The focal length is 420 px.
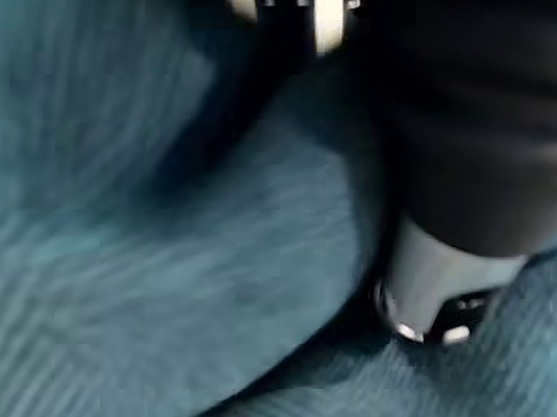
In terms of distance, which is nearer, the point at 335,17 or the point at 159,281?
the point at 159,281

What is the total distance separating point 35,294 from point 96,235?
13mm

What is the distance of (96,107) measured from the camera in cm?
7.0

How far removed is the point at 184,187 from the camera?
2.83 inches

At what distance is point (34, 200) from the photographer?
0.071 m

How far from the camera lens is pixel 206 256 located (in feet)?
0.240

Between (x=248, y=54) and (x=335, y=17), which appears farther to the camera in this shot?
(x=335, y=17)

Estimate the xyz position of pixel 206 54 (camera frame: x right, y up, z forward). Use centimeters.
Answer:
(-1.2, 2.6, 7.3)

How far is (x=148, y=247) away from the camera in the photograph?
0.072 m

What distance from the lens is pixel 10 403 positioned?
0.083 meters

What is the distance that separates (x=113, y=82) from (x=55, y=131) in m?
0.011

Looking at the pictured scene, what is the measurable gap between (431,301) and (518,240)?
0.019 metres

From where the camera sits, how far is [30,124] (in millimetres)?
68

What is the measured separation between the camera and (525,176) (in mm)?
68

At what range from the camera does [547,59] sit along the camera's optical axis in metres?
0.059

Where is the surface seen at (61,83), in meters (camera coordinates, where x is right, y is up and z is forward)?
(-0.031, 0.018, 0.066)

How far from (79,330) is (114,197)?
0.023 metres

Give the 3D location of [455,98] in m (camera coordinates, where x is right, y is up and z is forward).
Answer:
(0.029, 0.018, 0.067)
